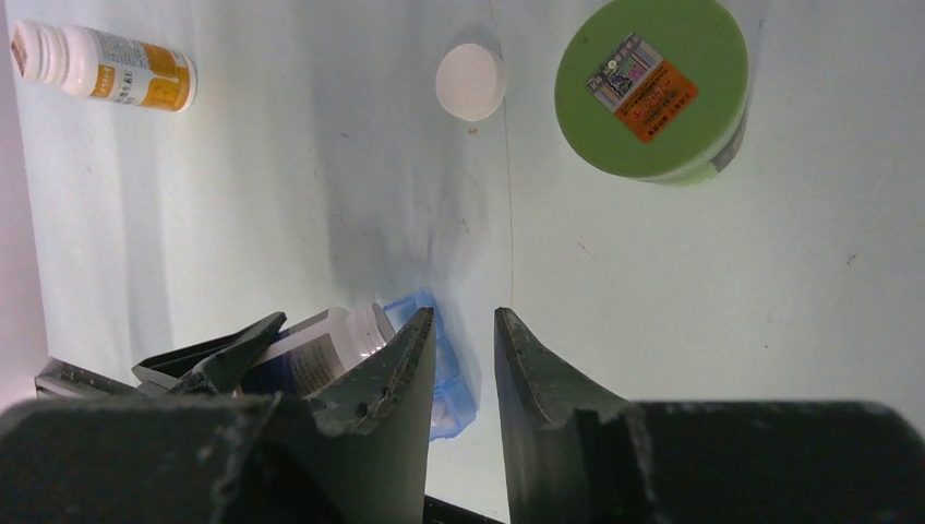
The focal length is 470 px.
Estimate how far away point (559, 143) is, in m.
0.243
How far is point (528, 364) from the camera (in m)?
0.096
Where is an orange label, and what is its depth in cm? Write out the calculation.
Pixel: (657, 103)
Endpoints: (640, 85), (673, 118)
Size in the image = √((673 − 640)² + (118 − 85)²) = 47 px
True size ≈ 1.2 cm
Distance from the camera = focal length × true size / size in the image = 470 × 1.2 / 47 = 12.0 cm
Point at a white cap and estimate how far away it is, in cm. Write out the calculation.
Pixel: (470, 73)
Endpoints: (455, 114), (487, 49)
Size in the image = √((487 − 455)² + (114 − 49)²) = 72 px
True size ≈ 3.8 cm
Distance from the camera = focal length × true size / size in the image = 470 × 3.8 / 72 = 24.8 cm
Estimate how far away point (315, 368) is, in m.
0.248
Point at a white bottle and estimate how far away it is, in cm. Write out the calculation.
Pixel: (104, 66)
Endpoints: (95, 97), (111, 35)
Size in the image = √((111 − 95)² + (97 − 35)²) = 64 px
True size ≈ 4.6 cm
Distance from the camera = focal length × true size / size in the image = 470 × 4.6 / 64 = 33.8 cm
